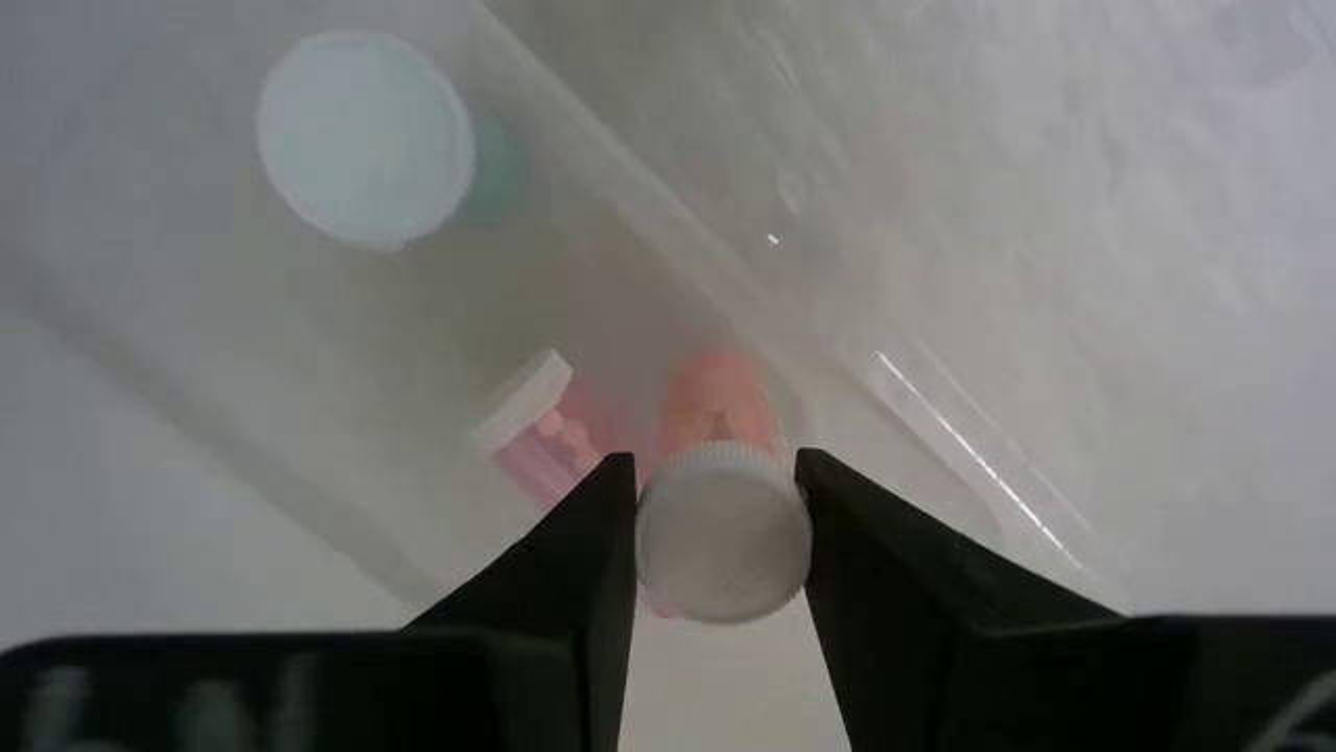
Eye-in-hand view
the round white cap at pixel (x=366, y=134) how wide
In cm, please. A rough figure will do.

3

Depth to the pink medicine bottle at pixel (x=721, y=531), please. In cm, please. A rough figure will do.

10

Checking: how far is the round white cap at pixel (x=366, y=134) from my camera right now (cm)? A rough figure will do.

9

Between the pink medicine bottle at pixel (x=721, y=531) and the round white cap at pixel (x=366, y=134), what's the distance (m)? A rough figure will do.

0.07

